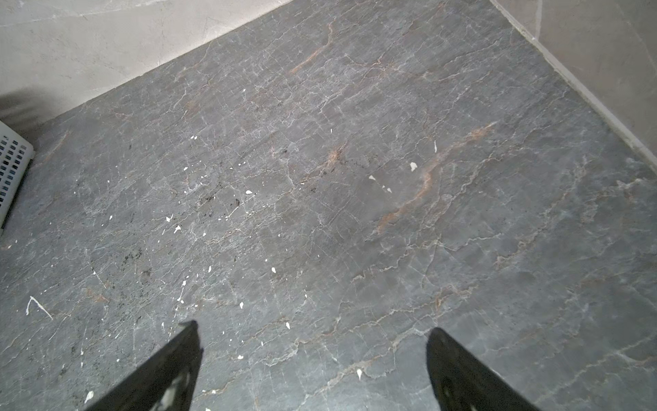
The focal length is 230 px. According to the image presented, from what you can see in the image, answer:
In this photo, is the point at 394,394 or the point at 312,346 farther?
the point at 312,346

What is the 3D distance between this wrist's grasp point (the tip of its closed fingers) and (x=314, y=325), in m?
0.153

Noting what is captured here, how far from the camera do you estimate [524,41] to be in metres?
0.283

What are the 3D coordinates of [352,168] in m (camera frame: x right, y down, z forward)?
(0.046, -0.042, 0.282)

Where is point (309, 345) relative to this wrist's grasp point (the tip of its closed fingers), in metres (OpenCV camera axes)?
(-0.004, 0.079, 0.134)

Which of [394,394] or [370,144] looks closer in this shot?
[394,394]

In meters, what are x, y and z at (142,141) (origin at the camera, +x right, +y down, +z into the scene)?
(-0.296, -0.102, 0.396)

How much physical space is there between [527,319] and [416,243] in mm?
101

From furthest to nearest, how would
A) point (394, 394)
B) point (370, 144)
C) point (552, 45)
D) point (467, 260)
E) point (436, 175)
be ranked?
point (552, 45) → point (370, 144) → point (436, 175) → point (467, 260) → point (394, 394)

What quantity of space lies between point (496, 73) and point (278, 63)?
12.02 inches

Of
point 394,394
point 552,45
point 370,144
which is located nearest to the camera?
point 394,394

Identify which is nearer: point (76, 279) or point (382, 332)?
point (382, 332)

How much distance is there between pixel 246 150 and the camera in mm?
333

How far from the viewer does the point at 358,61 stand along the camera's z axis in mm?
338

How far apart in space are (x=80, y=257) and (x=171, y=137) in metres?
0.213

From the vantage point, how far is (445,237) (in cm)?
23.1

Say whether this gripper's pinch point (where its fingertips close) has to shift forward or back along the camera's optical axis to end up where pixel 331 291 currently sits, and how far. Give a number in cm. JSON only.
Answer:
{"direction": "forward", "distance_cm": 14.6}

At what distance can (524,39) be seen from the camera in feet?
0.931

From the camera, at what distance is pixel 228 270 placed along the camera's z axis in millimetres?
277

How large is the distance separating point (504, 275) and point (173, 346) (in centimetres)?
25.7

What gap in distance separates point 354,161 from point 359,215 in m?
0.067

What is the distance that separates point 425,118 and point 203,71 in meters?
0.390

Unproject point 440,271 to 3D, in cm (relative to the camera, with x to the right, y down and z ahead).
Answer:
(12.2, 6.0, 22.2)

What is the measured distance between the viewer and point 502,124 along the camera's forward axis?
0.837 feet

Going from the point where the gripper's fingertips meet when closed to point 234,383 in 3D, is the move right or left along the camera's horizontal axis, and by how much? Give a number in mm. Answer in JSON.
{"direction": "left", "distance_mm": 81}

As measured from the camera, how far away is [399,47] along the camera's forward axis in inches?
12.92

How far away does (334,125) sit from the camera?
0.310 metres
